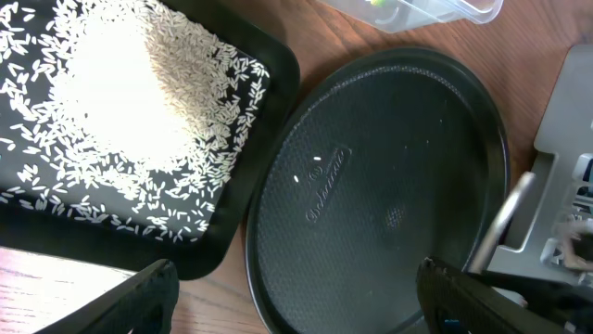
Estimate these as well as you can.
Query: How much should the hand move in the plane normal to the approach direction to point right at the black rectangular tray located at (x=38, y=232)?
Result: 173 mm left / 54 mm down
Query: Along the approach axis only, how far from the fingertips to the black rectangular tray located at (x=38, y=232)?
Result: 88 mm
